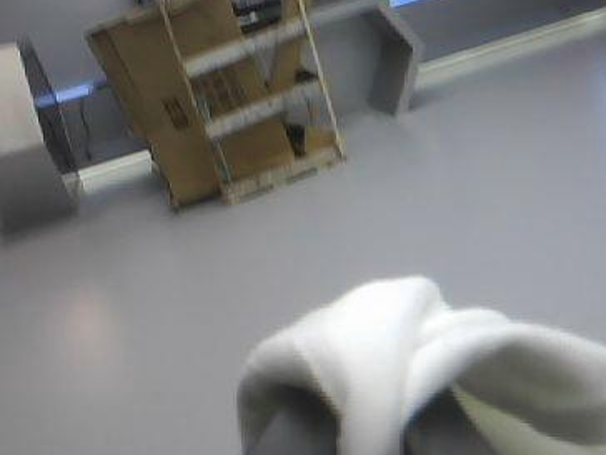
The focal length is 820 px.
**How far from the camera would you say pixel column 42, row 215 is? Answer in m. Roughly is fine.**
6.0 meters

**Is it more than 8 meters from the camera to pixel column 268, row 90? Yes or no?**
No

**Of pixel column 4, row 24 and pixel column 456, row 382, which is a longer way from the camera?**
Pixel column 4, row 24

**How far away from the viewer does pixel column 147, row 107 sit? Answer in m. Roughly is fine.**
5.4 meters

**Depth estimate for pixel column 57, row 7, please. Answer in m. Roughly is fine.**
5.7 meters

**How far does the camera sit from pixel column 267, row 150? Answer in m. Roughly is fine.**
5.5 meters

**Measure how far pixel column 57, row 7 and pixel column 456, row 382 are from each other. Answer in m. Roughly is fine.**
6.1 meters

